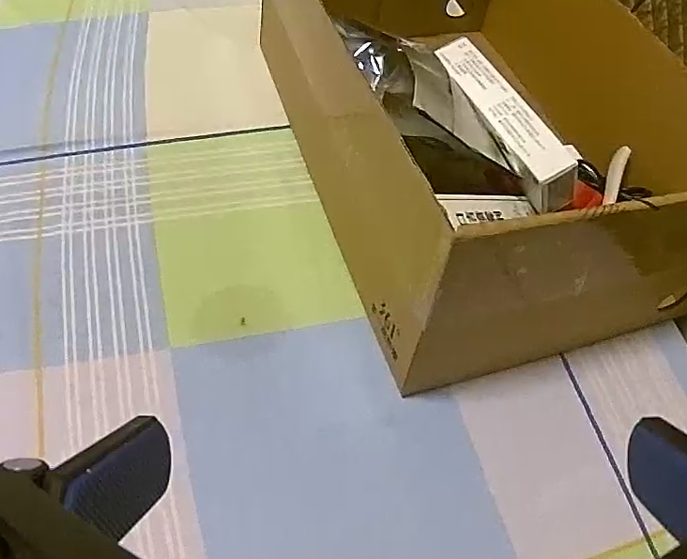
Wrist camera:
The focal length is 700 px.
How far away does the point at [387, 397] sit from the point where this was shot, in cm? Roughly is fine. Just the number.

36

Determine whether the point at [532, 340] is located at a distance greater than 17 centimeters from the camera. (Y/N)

Y.

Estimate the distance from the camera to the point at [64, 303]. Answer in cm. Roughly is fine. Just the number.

37

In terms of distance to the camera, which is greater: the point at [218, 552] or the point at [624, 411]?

point at [624, 411]

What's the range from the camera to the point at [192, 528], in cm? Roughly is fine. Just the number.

31

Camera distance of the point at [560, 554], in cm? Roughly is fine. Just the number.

32

